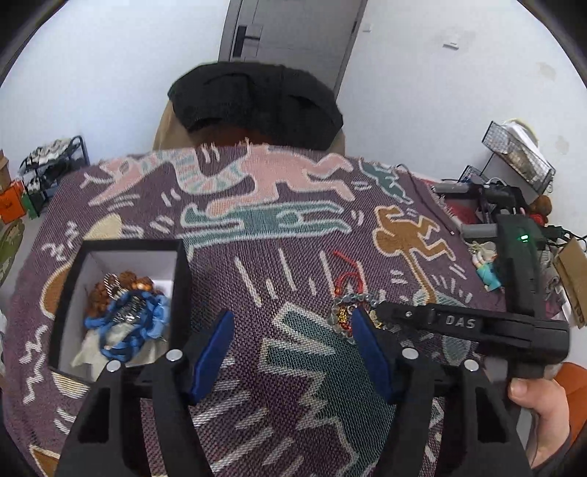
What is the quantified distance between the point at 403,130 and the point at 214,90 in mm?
958

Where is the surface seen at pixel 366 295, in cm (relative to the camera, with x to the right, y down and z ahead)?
(7.9, 4.8, 23.2)

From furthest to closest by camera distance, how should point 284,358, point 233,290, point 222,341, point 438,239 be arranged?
point 438,239 → point 233,290 → point 284,358 → point 222,341

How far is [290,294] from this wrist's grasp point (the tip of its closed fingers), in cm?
8.6

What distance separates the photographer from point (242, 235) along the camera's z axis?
253 mm

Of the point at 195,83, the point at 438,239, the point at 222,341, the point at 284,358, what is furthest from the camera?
the point at 195,83

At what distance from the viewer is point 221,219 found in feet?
0.861

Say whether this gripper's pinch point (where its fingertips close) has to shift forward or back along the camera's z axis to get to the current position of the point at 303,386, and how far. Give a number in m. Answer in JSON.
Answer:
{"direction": "forward", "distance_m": 0.030}

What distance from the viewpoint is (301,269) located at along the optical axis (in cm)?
24.0

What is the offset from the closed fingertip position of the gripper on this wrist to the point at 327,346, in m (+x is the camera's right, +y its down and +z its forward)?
(0.031, 0.051, 0.058)

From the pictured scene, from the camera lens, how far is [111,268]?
0.155 metres

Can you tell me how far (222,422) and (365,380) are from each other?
128 mm

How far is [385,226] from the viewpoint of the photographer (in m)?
0.325

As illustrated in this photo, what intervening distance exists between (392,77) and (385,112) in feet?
0.760

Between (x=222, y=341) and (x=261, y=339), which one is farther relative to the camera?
(x=261, y=339)

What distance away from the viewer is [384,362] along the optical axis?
70 mm

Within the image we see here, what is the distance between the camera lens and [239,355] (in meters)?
0.168

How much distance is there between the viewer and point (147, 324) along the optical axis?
12.7cm

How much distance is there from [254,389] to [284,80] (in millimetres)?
651

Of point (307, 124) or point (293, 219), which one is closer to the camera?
point (293, 219)

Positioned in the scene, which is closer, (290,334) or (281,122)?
(290,334)

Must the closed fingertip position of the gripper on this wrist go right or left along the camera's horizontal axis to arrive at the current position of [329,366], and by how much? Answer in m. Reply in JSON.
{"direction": "right", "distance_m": 0.031}

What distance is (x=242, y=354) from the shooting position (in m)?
0.169

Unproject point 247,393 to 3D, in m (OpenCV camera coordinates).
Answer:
(-0.036, 0.111, 0.148)

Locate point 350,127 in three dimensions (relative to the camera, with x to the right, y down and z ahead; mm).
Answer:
(386, -850, 1343)

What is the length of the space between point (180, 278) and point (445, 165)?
1.039 m

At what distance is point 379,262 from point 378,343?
0.208m
